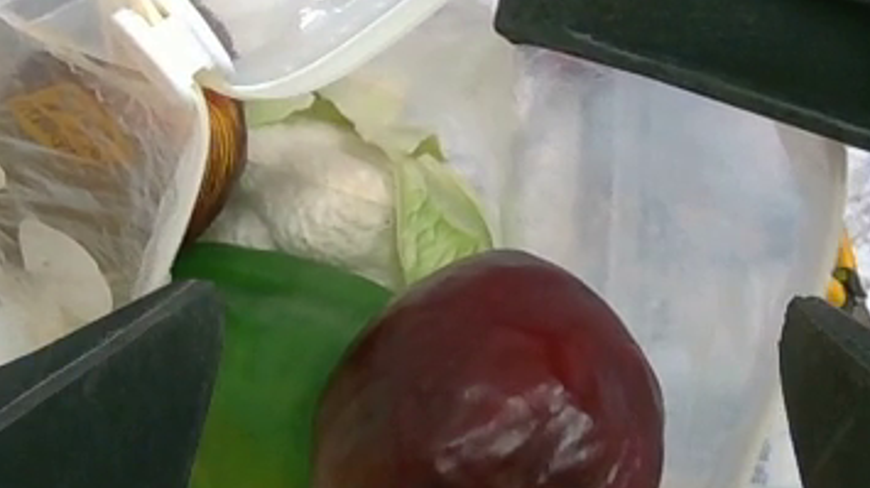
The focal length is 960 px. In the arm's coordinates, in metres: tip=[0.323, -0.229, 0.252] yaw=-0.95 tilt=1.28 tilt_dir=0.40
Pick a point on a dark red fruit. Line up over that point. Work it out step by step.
Dark red fruit: at (488, 447)
Where the gripper would land: (345, 366)
Error right in the picture ≈ 0.014 m
Error up in the picture ≈ -0.018 m
Picture right, in the arm's axes = (cos(yaw), sin(yaw)) = (cos(-0.95), sin(-0.95)) = (0.582, -0.813)
Picture up, in the arm's axes = (-sin(yaw), cos(yaw)) = (0.813, 0.582)
Move = error right × picture right + error up × picture up = 0.014 × (0.582, -0.813) + (-0.018) × (0.813, 0.582) = (-0.006, -0.022) m
New position = tip + move = (0.323, -0.229) + (-0.006, -0.022) = (0.317, -0.251) m
Distance to move = √((-0.006)² + (-0.022)²) = 0.023 m
Lined up before moving (within 0.02 m)? 0.023 ≥ 0.02, so no
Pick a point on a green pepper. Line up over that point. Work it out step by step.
Green pepper: at (292, 310)
Where the gripper would land: (345, 366)
Error right in the picture ≈ 0.011 m (as if seen from straight overhead; perspective puts the point's pixel left of the landing spot)
Error up in the picture ≈ 0.023 m
Picture right, in the arm's axes = (cos(yaw), sin(yaw)) = (cos(-0.95), sin(-0.95)) = (0.582, -0.813)
Picture up, in the arm's axes = (-sin(yaw), cos(yaw)) = (0.813, 0.582)
Move = error right × picture right + error up × picture up = 0.011 × (0.582, -0.813) + 0.023 × (0.813, 0.582) = (0.025, 0.004) m
New position = tip + move = (0.323, -0.229) + (0.025, 0.004) = (0.348, -0.225) m
Distance to move = √(0.025² + 0.004²) = 0.025 m
Lined up before moving (within 0.02 m)? 0.025 ≥ 0.02, so no
